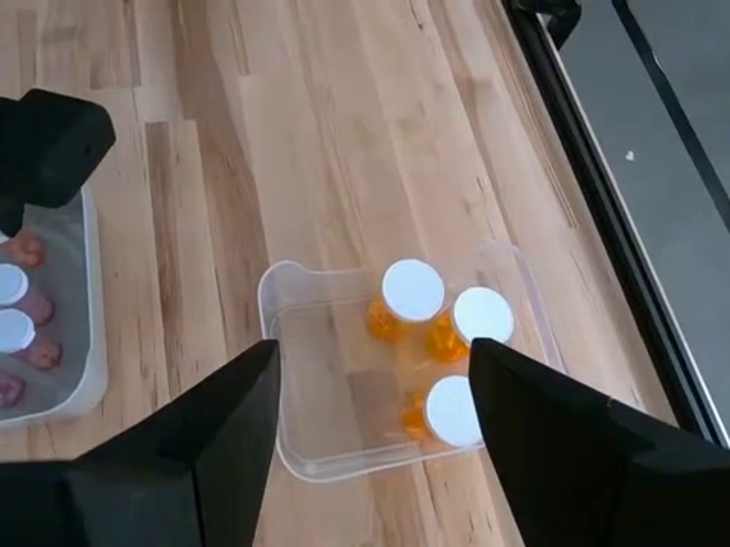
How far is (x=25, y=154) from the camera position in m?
0.217

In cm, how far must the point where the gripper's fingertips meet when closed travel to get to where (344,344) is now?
28.6

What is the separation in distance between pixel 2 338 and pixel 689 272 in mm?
1886

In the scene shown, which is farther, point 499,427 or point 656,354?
point 656,354

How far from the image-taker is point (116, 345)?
352 millimetres

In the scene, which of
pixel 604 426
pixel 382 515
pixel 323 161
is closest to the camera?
pixel 604 426

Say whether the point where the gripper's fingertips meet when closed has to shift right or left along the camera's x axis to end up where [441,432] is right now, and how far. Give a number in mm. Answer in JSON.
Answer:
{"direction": "right", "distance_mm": 44}

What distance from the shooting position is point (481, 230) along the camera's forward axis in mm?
461

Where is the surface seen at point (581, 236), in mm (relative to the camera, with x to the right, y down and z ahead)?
(207, -36, 484)

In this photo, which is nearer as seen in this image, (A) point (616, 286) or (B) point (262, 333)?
(B) point (262, 333)

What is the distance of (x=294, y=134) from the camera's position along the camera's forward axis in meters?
0.453

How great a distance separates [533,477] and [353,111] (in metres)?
0.442

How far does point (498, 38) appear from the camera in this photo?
558mm

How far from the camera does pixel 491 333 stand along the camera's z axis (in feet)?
1.139

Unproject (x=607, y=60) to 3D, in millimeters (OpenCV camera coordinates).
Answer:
(941, -833, 1957)

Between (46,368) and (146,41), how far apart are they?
313 millimetres

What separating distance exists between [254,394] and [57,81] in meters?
0.462

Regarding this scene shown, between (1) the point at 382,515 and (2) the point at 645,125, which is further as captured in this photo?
(2) the point at 645,125

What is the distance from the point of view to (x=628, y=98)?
1.904m

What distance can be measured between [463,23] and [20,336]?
0.525 metres

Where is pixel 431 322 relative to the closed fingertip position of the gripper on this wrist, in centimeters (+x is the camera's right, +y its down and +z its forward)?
(4.8, 2.1, 28.8)

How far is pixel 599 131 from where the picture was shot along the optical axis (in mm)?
1807

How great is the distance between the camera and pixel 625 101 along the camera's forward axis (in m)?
1.897

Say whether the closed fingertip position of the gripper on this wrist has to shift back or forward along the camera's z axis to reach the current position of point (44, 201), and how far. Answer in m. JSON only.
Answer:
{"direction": "forward", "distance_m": 0.115}

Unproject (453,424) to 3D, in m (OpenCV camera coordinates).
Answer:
(0.056, 0.096, 0.317)

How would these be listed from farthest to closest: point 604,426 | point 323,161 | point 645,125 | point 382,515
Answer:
point 645,125
point 323,161
point 382,515
point 604,426

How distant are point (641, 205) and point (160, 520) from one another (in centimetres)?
194.5
